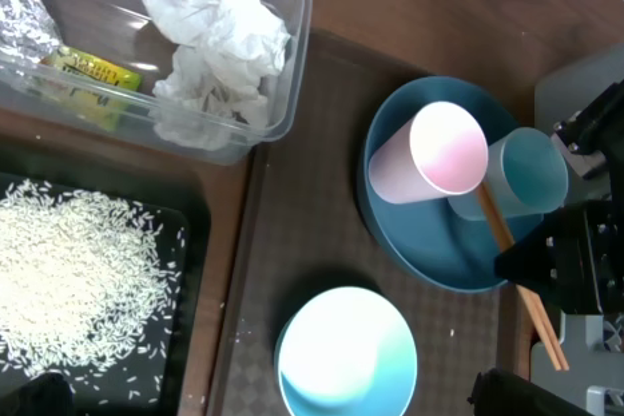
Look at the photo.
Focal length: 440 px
<question>Would swinging the camera right bring the cup at (429,162) closer to the middle of the image?</question>
<answer>Yes.</answer>
<question>To get the cup at (429,162) out of the picture by the shortest sideways route, do I slide it right or left?</question>
<answer>Right.</answer>
